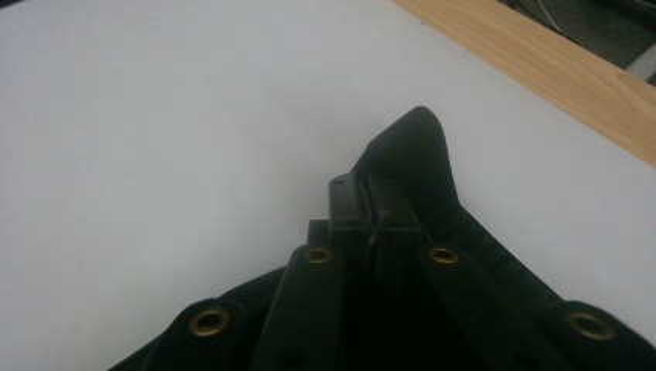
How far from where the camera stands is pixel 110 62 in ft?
0.667

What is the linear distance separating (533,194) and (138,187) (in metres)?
0.195

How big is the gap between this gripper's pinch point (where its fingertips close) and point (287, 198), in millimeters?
58

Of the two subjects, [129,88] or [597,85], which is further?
[597,85]

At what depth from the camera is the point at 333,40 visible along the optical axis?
0.218 meters

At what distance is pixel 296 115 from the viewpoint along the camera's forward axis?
0.188 meters

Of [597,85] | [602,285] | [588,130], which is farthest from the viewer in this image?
[597,85]

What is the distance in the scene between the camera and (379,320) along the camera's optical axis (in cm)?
7.7

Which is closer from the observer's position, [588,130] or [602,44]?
[588,130]

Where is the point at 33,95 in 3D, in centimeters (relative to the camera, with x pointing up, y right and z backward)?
(5.1, -16.7, -19.0)

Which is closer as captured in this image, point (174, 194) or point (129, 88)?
point (174, 194)

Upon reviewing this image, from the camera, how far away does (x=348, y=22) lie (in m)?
0.227

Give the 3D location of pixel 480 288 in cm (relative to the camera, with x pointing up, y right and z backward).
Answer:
(-1.9, 2.9, -6.3)

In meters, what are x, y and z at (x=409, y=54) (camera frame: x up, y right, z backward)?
(0.083, 0.052, -0.214)

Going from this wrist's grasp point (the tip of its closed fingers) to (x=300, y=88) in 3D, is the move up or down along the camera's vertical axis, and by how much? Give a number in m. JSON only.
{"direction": "up", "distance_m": 0.063}

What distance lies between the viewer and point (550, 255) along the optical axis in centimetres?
15.3

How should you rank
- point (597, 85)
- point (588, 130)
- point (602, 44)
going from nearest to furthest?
point (588, 130)
point (597, 85)
point (602, 44)

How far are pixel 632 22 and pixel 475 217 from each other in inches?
62.50

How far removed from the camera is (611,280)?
0.148 m

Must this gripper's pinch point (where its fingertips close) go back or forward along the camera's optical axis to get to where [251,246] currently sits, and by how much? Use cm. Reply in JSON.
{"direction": "forward", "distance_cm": 3.8}

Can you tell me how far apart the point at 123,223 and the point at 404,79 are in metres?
0.170

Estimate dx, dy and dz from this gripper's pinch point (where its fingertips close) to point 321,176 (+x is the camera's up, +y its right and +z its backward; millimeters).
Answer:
(11, -12, -56)

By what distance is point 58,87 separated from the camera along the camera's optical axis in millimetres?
193

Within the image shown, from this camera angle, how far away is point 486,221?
6.29 inches

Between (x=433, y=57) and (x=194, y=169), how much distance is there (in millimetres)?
160

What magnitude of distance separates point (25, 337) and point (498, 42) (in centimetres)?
32.4

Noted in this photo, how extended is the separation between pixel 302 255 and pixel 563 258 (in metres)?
0.139
